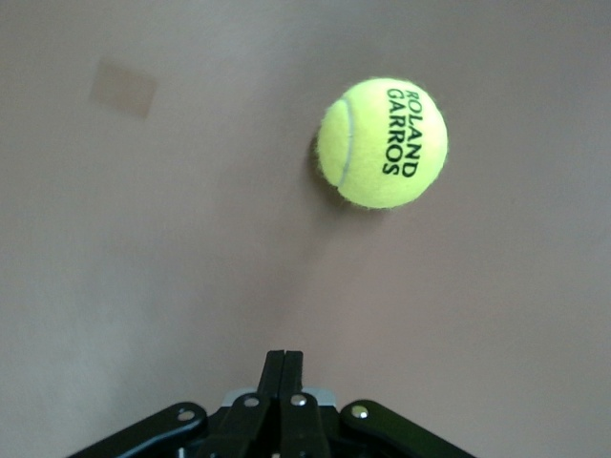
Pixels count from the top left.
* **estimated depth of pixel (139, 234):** 21.5cm
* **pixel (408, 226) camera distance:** 25.0cm
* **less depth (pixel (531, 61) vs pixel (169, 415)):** pixel (169, 415)
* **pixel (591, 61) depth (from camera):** 25.3cm
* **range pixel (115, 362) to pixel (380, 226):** 18.8cm
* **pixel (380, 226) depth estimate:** 24.6cm
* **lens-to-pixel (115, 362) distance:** 22.8cm
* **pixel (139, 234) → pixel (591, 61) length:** 31.8cm
